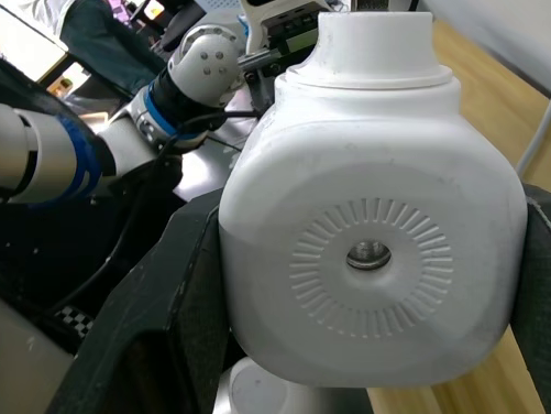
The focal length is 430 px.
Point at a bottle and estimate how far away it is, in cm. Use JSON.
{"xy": [374, 215], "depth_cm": 7.6}
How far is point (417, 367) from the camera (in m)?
0.08
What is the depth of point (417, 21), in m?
0.08
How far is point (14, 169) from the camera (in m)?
0.28
